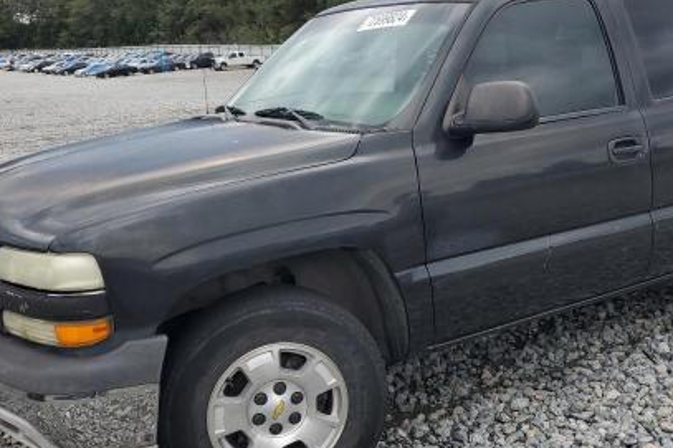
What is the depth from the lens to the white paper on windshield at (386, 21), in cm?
354.6
